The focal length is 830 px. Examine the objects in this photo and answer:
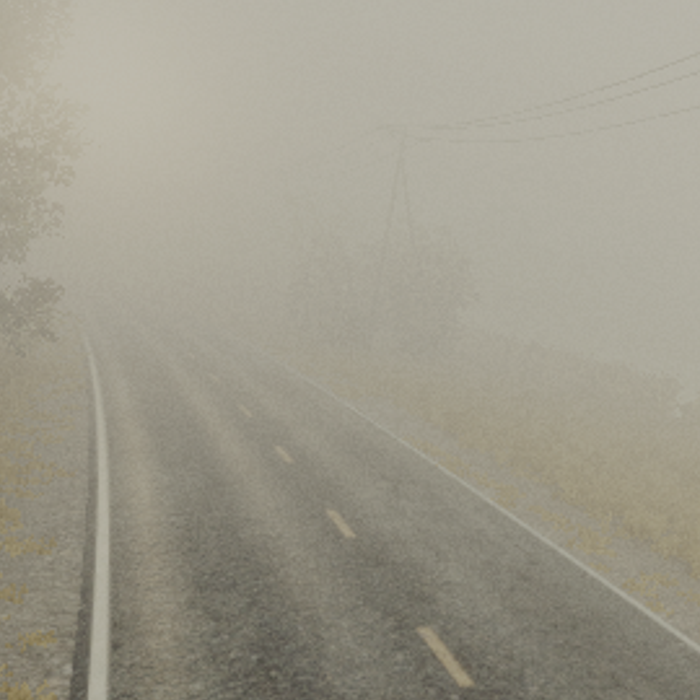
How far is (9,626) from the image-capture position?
1039 cm

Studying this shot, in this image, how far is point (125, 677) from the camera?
29.2 feet

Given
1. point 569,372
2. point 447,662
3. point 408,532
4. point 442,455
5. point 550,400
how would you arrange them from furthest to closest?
point 569,372, point 550,400, point 442,455, point 408,532, point 447,662

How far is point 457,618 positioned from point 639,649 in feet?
7.81

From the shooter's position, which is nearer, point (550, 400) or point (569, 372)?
point (550, 400)

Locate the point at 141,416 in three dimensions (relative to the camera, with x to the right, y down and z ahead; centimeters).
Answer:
(-503, 179, 2224)

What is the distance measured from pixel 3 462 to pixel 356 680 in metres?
10.9

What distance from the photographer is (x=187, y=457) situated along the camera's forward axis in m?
18.2

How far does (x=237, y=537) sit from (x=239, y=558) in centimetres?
91

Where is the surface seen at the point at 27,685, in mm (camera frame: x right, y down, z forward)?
(-3055, 3325, 8619)

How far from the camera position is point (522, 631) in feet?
33.5

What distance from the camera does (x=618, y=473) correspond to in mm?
20842

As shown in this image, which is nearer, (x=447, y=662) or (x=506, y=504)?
(x=447, y=662)

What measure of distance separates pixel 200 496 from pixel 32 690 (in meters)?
6.56

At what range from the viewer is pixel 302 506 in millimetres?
15043

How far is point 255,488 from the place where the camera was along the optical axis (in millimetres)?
16045

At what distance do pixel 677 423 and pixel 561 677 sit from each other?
23120mm

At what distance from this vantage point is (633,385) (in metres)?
33.4

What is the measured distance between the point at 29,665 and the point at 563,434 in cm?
1942

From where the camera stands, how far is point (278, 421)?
74.9 feet

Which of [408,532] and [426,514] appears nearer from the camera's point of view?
[408,532]

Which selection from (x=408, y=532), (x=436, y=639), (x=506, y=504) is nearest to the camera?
(x=436, y=639)
